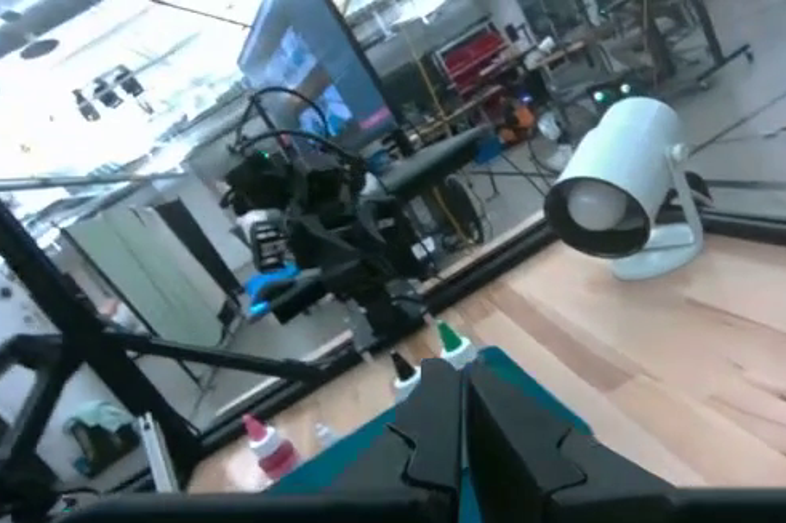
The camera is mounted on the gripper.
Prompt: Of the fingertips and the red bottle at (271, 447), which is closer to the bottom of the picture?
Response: The red bottle at (271, 447).

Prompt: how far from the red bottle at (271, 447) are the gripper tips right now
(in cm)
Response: 41.5 cm.

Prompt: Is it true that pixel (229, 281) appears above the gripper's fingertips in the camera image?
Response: Yes.

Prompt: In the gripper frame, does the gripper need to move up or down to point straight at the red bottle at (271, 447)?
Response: Down.

